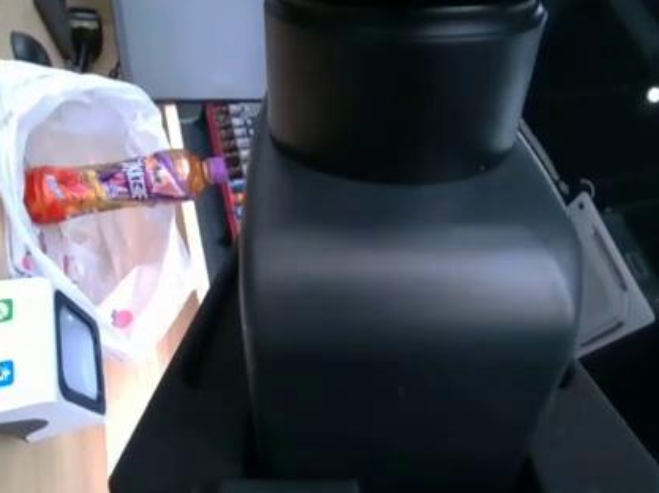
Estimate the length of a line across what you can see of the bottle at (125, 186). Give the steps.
Real size ~ 5.2 cm
Edge pixels: (122, 161), (128, 206)
Size in the image = sqrt((128 - 122)**2 + (206 - 161)**2) = 45 px
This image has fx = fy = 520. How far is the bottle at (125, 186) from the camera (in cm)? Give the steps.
Distance from the camera = focal length * real size / size in the image = 520 * 5.2 / 45 = 60.1 cm
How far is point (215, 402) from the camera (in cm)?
7.9
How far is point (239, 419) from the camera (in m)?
0.076
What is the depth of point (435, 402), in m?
0.063
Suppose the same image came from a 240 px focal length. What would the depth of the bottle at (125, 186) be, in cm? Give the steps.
Distance from the camera = focal length * real size / size in the image = 240 * 5.2 / 45 = 27.7 cm
